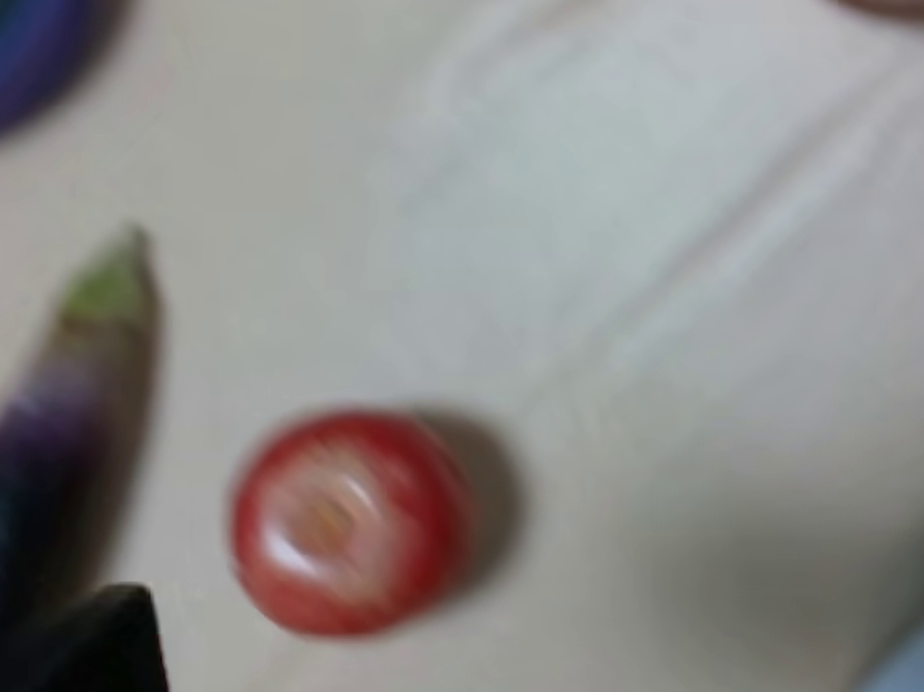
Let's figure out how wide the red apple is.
7.1 cm
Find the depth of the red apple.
28.6 cm
